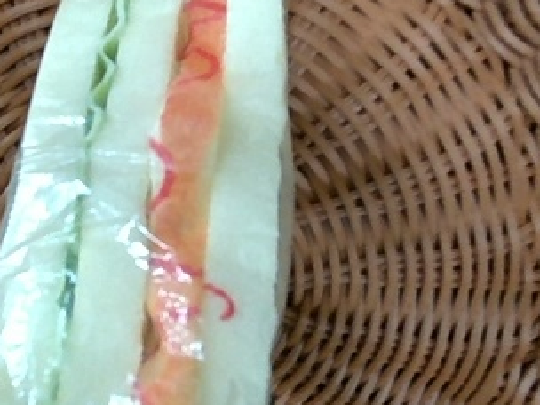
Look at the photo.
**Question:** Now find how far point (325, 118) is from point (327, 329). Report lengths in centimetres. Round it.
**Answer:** My estimate is 6 cm.

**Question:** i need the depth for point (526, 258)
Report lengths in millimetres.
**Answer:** About 198 mm from the camera.

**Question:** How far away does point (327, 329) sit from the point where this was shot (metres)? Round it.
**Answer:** About 0.21 m.

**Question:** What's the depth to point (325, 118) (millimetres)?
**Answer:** Approximately 187 mm.

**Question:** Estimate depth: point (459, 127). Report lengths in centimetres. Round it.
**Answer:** 19 cm from the camera.

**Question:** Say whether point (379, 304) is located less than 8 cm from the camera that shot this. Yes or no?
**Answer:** No.

